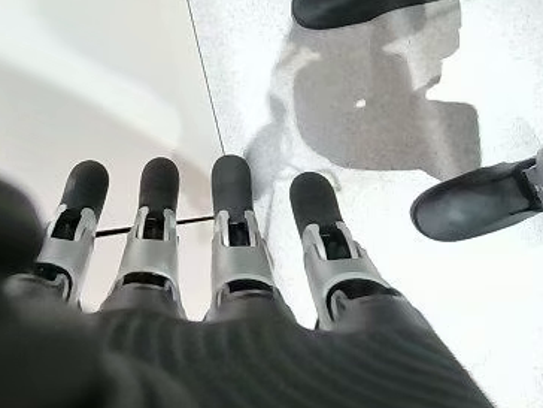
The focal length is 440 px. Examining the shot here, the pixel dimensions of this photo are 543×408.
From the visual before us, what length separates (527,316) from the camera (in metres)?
0.513

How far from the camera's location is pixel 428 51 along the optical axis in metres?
0.522

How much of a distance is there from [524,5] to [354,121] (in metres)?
0.194

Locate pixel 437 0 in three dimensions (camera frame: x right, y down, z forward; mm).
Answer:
(173, -218, 521)

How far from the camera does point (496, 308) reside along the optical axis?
517 millimetres

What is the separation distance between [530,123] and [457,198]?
0.351ft

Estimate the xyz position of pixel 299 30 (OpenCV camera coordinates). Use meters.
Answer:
(0.031, -0.206, 0.542)

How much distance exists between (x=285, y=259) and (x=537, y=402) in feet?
0.896

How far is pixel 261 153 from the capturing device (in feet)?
1.792

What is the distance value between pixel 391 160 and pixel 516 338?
0.212m

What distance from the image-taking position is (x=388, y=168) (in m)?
0.528

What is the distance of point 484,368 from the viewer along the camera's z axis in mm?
521

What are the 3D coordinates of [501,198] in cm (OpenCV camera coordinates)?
(20.5, -0.6, 46.9)

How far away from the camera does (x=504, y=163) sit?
1.592 feet

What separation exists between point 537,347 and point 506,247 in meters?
0.100

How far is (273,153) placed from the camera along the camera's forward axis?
54.5 cm

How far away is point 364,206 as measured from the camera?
20.96 inches
